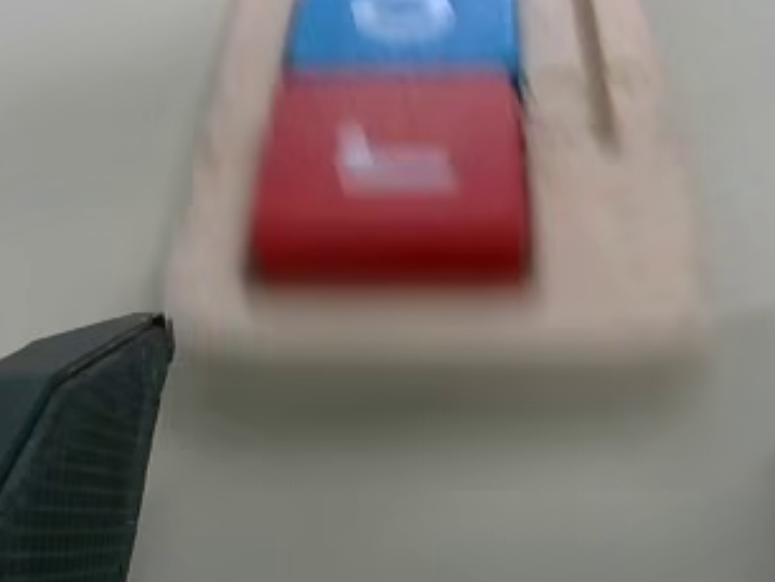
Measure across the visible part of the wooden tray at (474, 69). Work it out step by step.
Real span: about 5.7 cm
Endpoints: (219, 58), (658, 77)
Span in pixels = sqrt((658 - 219)^2 + (77 - 58)^2) = 439 px
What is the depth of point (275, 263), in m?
0.101
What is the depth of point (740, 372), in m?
0.108
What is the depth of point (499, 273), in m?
0.101
